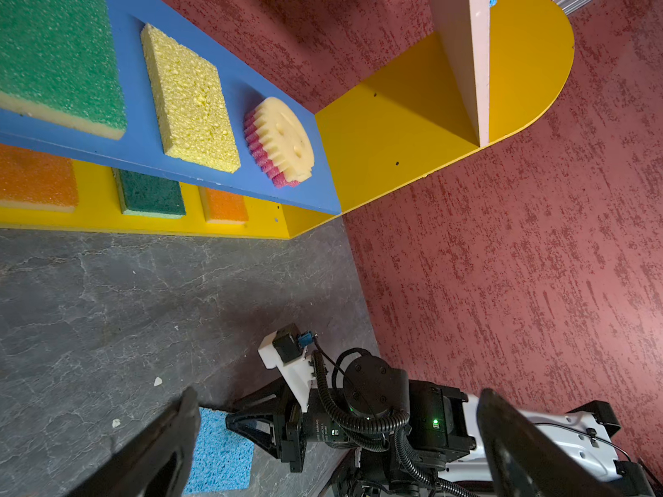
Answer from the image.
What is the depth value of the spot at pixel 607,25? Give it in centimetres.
~62 centimetres
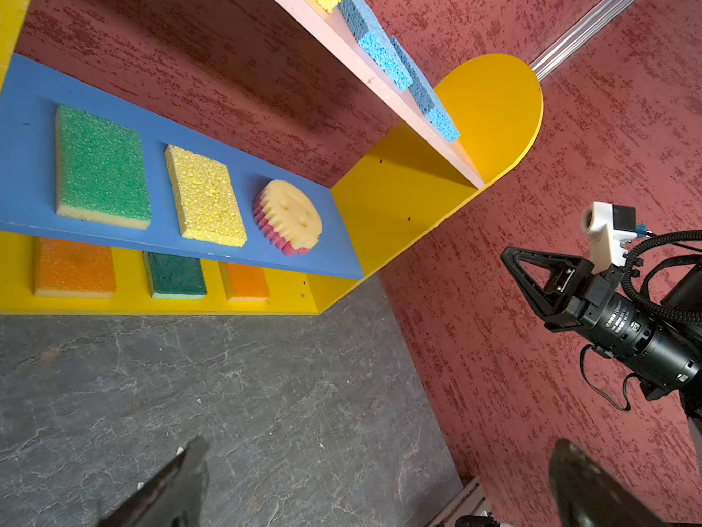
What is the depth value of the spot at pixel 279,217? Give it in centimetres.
~49 centimetres
